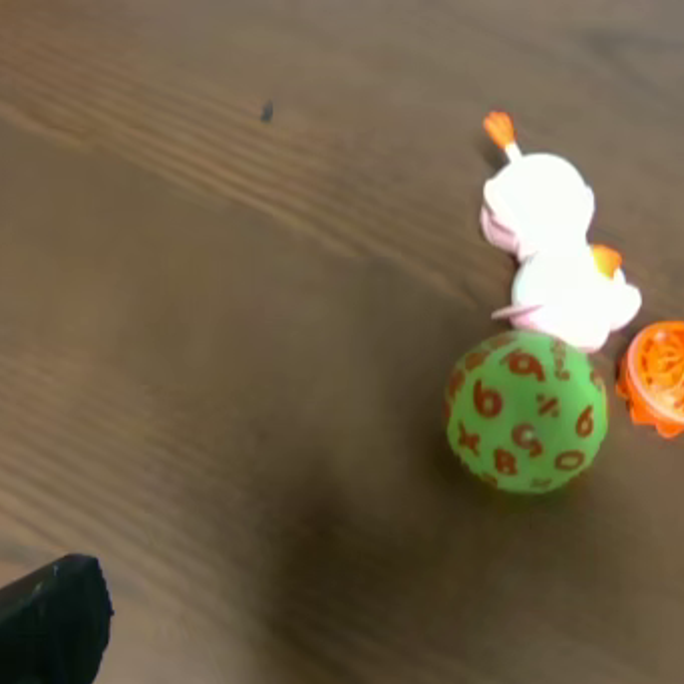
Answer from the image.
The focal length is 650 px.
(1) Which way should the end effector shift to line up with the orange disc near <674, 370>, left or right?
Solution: right
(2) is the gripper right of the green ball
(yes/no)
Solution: no
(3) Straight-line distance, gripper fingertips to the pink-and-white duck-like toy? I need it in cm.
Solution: 21.3
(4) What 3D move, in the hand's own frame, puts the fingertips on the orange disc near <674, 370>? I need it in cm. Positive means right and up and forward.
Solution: 12.4, -6.2, 19.6
